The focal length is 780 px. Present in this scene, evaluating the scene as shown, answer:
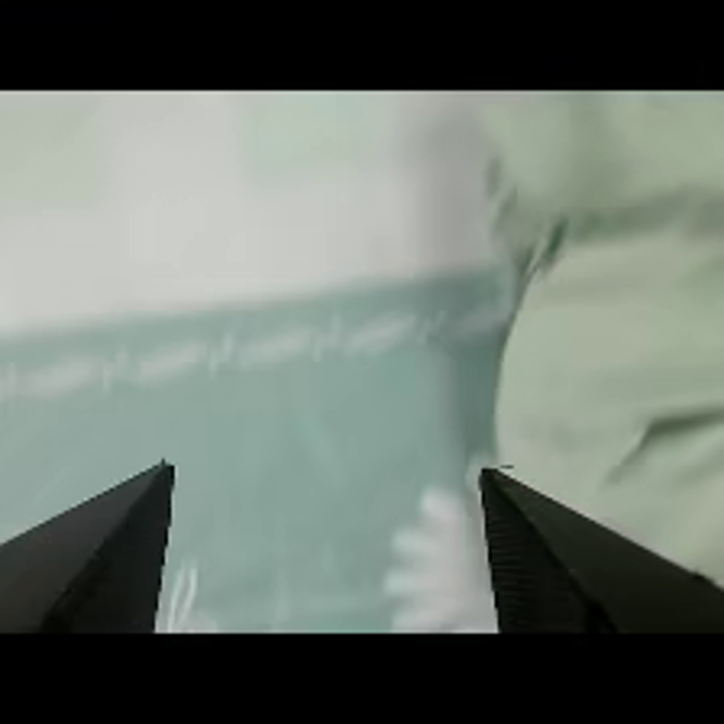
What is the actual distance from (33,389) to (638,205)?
0.202 meters

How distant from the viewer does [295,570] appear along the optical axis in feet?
0.945

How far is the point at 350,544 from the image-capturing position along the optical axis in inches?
11.24

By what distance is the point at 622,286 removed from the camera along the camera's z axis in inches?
10.05

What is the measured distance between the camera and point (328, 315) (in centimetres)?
25.1

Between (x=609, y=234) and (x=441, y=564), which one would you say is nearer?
(x=609, y=234)

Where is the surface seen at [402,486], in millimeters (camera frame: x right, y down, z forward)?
(23, 40, 278)

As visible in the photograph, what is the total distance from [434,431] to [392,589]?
2.70 inches

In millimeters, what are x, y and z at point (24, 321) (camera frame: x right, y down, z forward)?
(-98, -17, 244)

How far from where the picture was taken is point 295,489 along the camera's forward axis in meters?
0.274

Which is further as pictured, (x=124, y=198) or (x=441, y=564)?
(x=441, y=564)

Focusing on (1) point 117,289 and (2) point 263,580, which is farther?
(2) point 263,580

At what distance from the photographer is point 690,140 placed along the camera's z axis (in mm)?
240

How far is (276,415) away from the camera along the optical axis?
0.263m

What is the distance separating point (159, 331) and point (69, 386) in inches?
1.39

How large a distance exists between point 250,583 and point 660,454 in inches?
6.21

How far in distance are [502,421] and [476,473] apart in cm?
2.1

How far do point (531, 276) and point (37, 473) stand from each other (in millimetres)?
178

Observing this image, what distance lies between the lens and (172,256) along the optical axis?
24.0 cm

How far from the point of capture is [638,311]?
0.260 metres

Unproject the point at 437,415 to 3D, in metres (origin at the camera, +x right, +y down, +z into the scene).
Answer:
(0.035, 0.014, 0.268)
